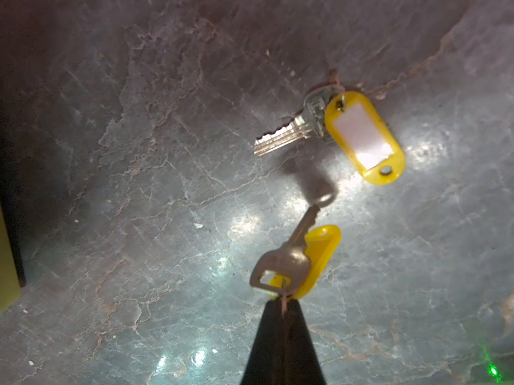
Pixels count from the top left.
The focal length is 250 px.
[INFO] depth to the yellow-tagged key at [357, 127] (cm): 11.6
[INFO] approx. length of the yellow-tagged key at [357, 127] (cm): 4.9
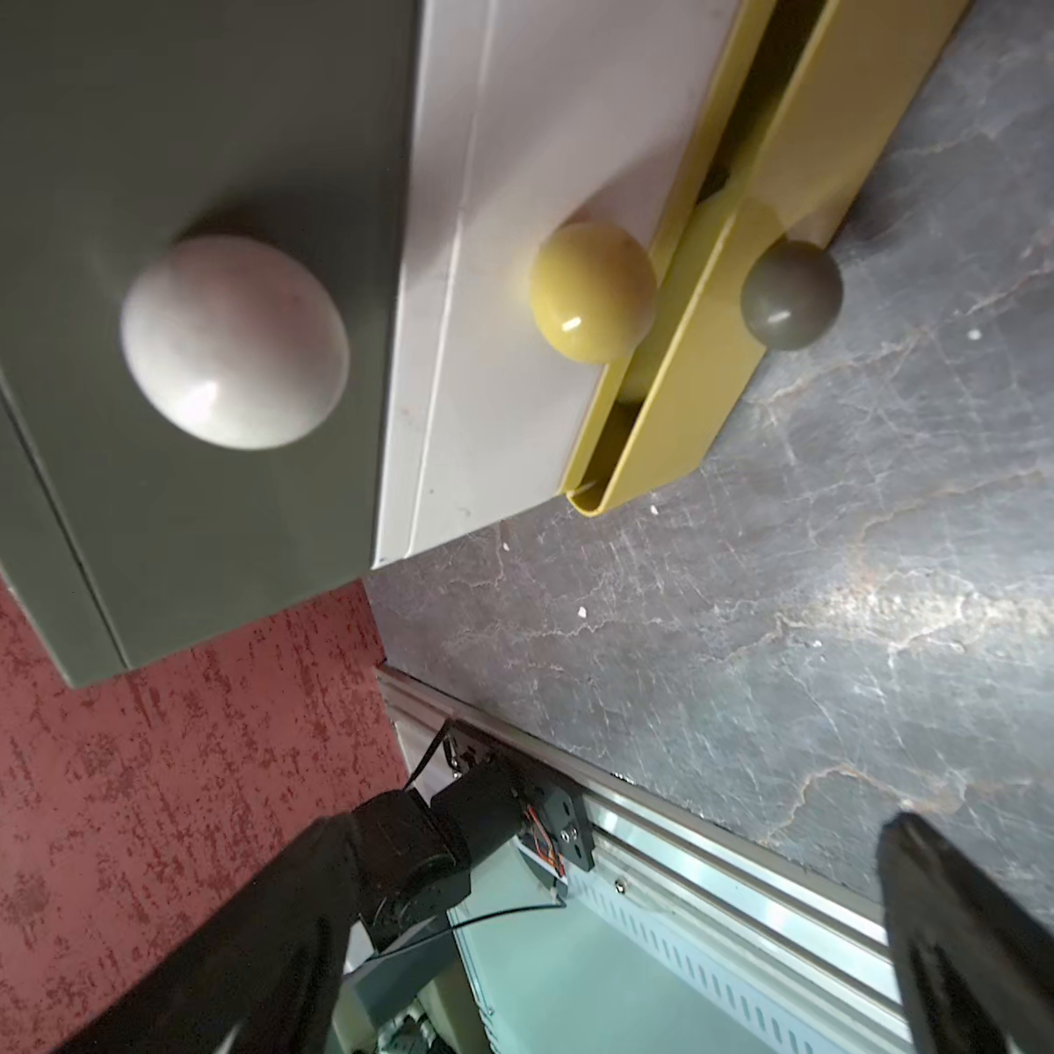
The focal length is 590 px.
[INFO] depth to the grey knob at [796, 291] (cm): 16.4
